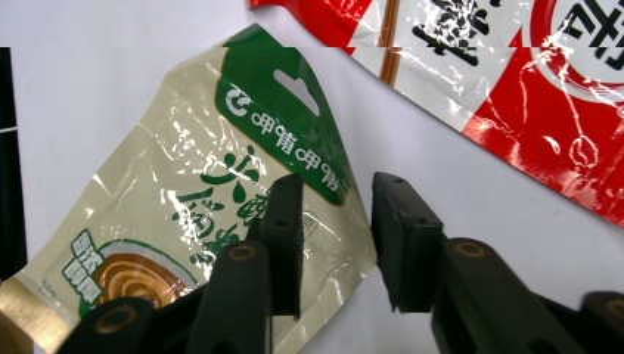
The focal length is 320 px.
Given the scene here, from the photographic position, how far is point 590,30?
12.9cm

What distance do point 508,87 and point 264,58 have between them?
0.102 metres

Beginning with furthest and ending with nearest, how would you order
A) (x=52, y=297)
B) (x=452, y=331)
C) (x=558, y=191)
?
1. (x=52, y=297)
2. (x=558, y=191)
3. (x=452, y=331)

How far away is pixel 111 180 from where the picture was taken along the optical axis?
0.158m

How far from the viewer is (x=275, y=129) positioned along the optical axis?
5.38 inches

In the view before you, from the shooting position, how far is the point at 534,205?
0.134 metres

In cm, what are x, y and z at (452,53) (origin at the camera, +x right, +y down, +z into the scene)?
(5.8, -5.1, 13.3)

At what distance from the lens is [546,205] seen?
0.133m

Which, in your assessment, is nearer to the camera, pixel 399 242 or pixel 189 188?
pixel 399 242

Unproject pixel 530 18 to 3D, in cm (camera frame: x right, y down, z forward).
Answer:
(8.9, -6.5, 13.1)

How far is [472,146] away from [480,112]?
0.014 metres

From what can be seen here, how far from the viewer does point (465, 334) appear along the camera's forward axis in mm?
61

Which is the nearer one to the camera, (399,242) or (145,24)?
(399,242)

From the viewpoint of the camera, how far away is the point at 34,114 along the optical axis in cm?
16.5

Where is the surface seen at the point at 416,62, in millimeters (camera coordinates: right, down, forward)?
(44, -48, 133)

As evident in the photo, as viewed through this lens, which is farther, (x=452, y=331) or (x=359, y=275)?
(x=359, y=275)

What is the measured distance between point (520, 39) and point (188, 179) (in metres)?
0.156

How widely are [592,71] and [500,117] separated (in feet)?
0.126

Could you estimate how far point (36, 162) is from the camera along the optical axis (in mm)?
164

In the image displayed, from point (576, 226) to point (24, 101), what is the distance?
0.268 m

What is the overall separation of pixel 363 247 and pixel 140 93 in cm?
12.9

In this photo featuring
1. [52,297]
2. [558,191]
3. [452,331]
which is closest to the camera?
[452,331]

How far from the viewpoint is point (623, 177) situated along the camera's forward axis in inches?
4.93
